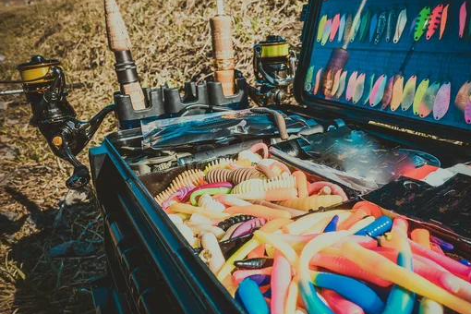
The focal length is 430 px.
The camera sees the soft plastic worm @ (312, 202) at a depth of 29 cm.
